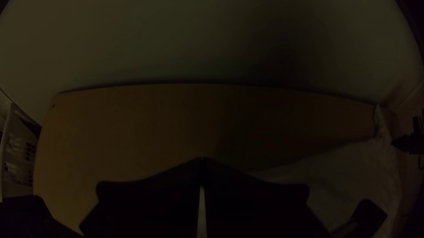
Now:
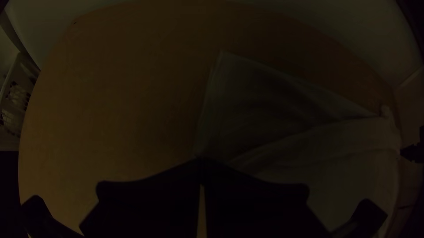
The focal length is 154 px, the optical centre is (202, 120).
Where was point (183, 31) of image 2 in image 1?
[162, 161]
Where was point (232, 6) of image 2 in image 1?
[222, 95]
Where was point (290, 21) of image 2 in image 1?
[295, 97]
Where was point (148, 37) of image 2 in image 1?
[126, 167]
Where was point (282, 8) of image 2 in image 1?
[286, 74]
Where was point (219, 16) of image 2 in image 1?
[204, 123]
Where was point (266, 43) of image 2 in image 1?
[260, 163]
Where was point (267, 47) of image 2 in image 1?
[260, 170]
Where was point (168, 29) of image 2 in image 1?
[146, 157]
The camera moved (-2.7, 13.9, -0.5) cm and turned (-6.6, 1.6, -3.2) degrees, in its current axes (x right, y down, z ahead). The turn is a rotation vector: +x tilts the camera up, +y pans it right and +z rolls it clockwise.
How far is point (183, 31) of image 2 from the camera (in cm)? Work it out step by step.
Match in image 1: (162, 161)
Lens distortion: too large to triangulate
Depth ≈ 17.1 cm
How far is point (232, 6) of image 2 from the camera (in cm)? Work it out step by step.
Match in image 1: (222, 95)
Lens distortion: too large to triangulate
Depth ≈ 20.3 cm
